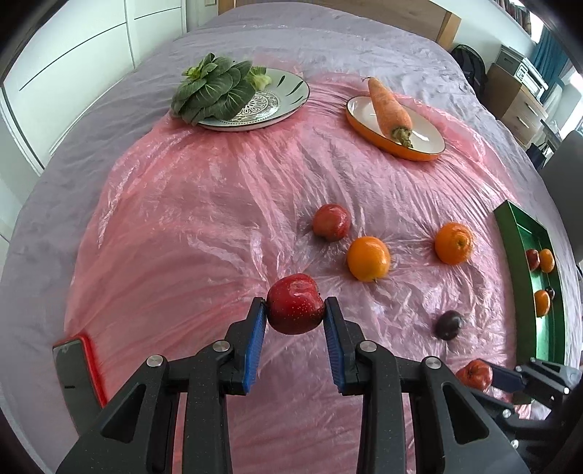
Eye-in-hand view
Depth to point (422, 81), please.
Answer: I'd say 47.7 centimeters.
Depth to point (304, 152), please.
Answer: I'd say 23.2 centimeters.
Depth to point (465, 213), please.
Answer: I'd say 22.5 centimeters.
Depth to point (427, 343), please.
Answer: I'd say 15.9 centimeters.
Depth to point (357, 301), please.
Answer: I'd say 17.4 centimeters.
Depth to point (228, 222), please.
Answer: I'd say 17.9 centimeters.
